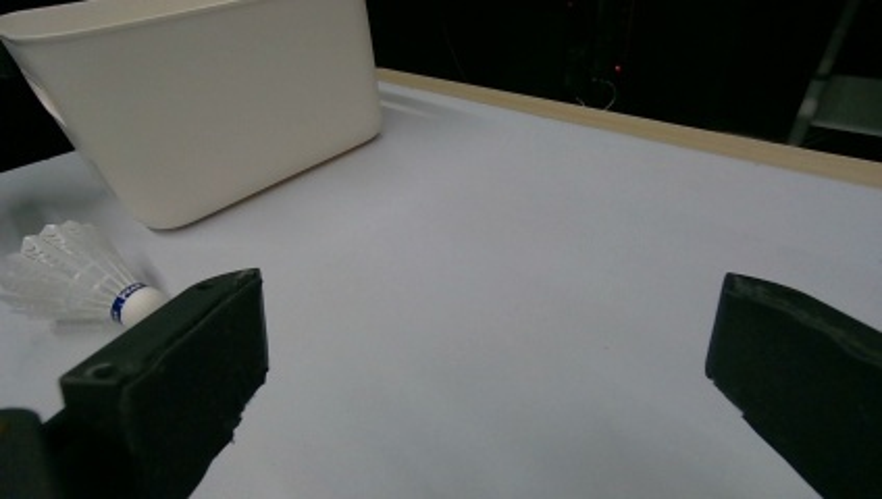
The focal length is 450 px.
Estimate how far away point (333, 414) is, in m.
0.213
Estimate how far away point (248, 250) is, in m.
0.332
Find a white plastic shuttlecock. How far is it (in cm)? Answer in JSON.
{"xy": [69, 281], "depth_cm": 25.5}
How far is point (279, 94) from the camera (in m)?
0.367
